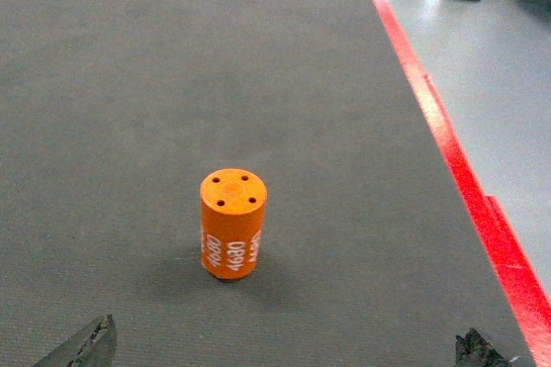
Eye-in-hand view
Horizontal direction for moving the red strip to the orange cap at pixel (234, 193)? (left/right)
left

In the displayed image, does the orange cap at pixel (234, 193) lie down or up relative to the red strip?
up

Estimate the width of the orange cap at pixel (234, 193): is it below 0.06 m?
yes

